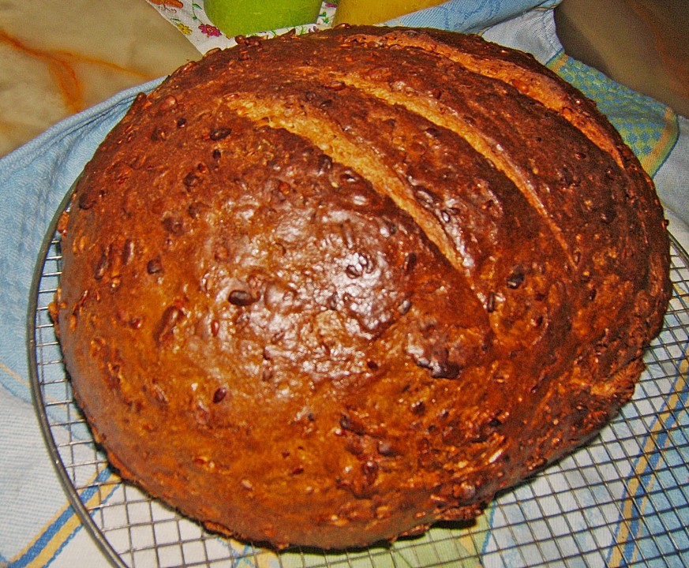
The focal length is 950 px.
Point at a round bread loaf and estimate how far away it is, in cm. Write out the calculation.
Pixel: (357, 283)
Edge pixels: (64, 340), (660, 222)
Size in pixels = sqrt((660 - 64)^2 + (340 - 222)^2) = 608 px
Physical size: about 26.0 cm
Depth = focal length * physical size / size in pixels = 950 * 26.0 / 608 = 40.6 cm
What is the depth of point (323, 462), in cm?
39.1
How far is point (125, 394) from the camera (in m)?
0.403
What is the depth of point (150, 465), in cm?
41.2
